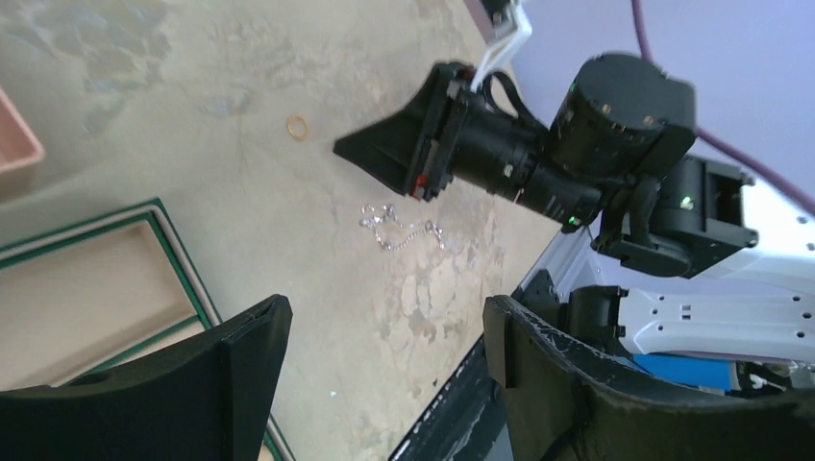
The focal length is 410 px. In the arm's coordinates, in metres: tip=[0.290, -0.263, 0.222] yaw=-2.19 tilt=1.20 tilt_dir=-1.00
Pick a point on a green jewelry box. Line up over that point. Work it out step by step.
Green jewelry box: pixel (123, 304)
Going straight down, the gripper lands at: (197, 312)
Error right in the picture ≈ -0.053 m
Error up in the picture ≈ 0.002 m
Picture right, in the arm's axes = (cos(yaw), sin(yaw)) = (cos(-2.19), sin(-2.19)) = (-0.580, -0.814)
Picture up, in the arm's axes = (-sin(yaw), cos(yaw)) = (0.814, -0.580)
Move = error right × picture right + error up × picture up = -0.053 × (-0.580, -0.814) + 0.002 × (0.814, -0.580) = (0.032, 0.042) m
Goal = tip + move = (0.290, -0.263) + (0.032, 0.042) = (0.322, -0.221) m
Distance to move = √(0.032² + 0.042²) = 0.053 m
Lined up already (within 0.02 m)? 0.053 ≥ 0.02, so no
